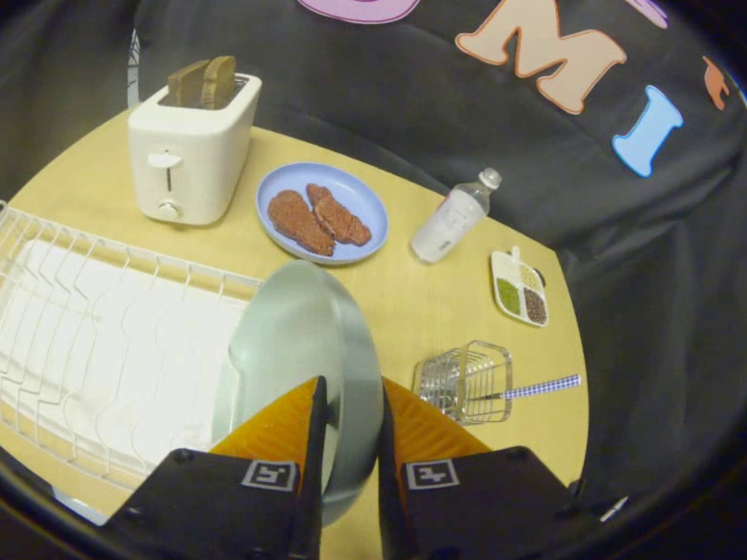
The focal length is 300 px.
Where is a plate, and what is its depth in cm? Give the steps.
Pixel: (292, 175)
Opposite edges: (257, 193), (387, 234)
Size in the image = √((387 − 257)² + (234 − 193)²) = 136 px
Real size ≈ 21.2 cm
Depth = focal length × real size ÷ size in the image = 300 × 21.2 ÷ 136 = 46.8 cm
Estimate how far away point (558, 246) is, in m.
0.756
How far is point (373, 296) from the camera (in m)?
0.412
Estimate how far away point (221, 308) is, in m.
0.313
